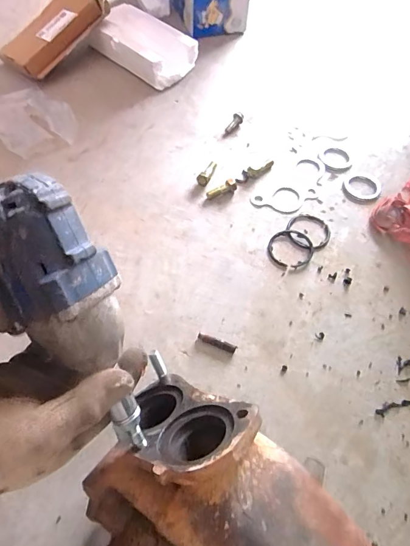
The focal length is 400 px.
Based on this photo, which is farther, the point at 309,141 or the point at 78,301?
the point at 309,141

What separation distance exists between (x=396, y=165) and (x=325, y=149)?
0.386ft

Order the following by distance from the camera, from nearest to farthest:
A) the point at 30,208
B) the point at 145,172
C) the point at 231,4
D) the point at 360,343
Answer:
the point at 30,208 → the point at 360,343 → the point at 145,172 → the point at 231,4

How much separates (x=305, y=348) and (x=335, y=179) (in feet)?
0.97

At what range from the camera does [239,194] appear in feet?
1.98

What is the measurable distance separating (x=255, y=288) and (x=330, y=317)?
9.9 cm

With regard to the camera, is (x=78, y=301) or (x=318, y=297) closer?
(x=78, y=301)

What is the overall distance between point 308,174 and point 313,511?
0.48 metres

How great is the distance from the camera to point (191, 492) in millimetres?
282

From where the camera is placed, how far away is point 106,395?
255mm

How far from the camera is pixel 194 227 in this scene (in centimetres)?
56.5

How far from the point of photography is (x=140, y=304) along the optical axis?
1.621 ft

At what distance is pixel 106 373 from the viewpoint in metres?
0.26

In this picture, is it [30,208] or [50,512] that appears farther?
[50,512]

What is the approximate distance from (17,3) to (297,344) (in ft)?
3.31

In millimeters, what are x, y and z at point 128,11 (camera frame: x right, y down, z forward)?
(-150, -511, 774)

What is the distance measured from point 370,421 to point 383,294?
166 millimetres

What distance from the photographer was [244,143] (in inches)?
26.06

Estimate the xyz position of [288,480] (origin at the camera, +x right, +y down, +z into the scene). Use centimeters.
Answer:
(6.2, 15.5, 29.6)

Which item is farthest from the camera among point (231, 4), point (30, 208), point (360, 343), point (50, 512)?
point (231, 4)

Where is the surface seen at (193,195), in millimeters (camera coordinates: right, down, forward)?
(-17, -115, 590)

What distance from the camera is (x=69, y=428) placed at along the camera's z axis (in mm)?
241

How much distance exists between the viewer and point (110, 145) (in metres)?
0.66
